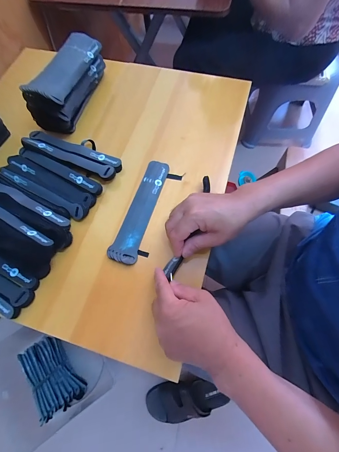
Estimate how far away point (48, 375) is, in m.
0.68
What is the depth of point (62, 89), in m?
0.43
